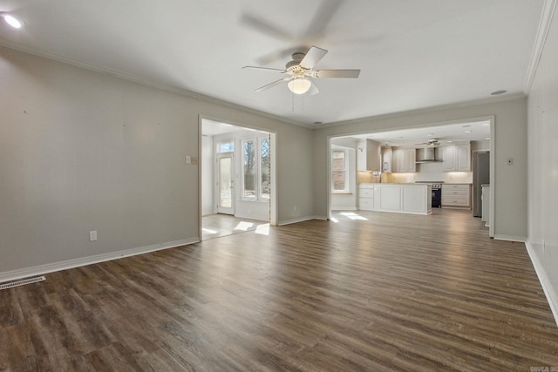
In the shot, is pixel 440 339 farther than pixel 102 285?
No

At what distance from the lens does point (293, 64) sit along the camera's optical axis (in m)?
3.10

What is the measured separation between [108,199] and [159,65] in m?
1.94

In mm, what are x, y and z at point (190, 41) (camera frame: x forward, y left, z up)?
(2877, 957, 1566)

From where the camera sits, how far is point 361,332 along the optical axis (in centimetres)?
193

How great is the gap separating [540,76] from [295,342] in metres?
3.91

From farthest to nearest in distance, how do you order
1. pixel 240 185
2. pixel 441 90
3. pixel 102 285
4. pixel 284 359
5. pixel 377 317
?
1. pixel 240 185
2. pixel 441 90
3. pixel 102 285
4. pixel 377 317
5. pixel 284 359

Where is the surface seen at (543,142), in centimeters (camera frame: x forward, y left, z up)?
(283, -281, 46)

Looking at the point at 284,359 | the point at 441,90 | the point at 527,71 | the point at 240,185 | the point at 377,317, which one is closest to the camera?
the point at 284,359

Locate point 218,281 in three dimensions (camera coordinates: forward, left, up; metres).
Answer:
(2.91, 0.66, -1.05)

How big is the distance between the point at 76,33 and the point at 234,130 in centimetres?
518

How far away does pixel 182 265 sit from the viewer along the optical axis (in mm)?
3473

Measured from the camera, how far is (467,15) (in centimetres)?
241

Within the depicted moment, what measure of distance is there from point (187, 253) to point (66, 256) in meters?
1.45

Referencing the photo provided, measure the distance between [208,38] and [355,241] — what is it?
3839mm

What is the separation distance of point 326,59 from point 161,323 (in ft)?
10.8

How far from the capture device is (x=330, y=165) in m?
7.44

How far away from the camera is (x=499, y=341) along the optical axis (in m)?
1.80

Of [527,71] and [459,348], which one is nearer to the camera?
[459,348]

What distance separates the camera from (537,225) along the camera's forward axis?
3324 mm

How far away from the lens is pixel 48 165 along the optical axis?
319 centimetres

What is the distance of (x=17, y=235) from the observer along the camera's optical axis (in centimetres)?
299
